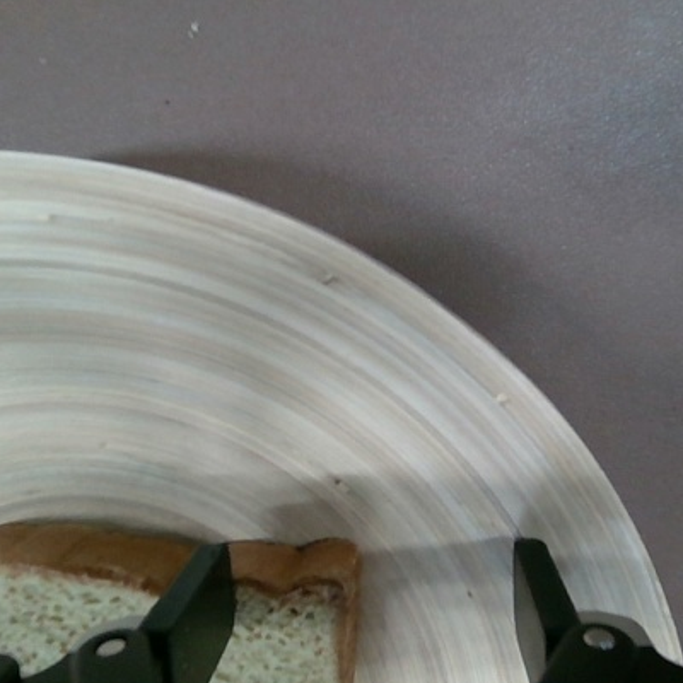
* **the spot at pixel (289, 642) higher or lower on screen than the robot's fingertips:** lower
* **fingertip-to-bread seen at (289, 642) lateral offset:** 2.0 centimetres to the left
